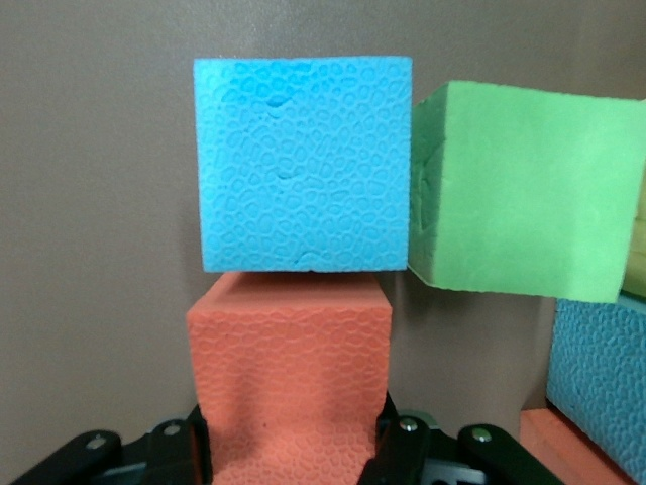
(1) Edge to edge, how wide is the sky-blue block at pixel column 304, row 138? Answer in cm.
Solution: It measures about 5.9 centimetres.
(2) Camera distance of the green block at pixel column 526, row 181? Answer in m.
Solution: Depth: 0.112 metres.
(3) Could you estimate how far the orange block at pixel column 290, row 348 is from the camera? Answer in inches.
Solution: Estimated at 4.4 inches.
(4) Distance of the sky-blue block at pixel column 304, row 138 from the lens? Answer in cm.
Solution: It's roughly 10.8 centimetres from the lens.
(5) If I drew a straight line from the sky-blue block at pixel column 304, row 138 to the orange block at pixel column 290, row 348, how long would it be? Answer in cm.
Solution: Roughly 5.9 centimetres.
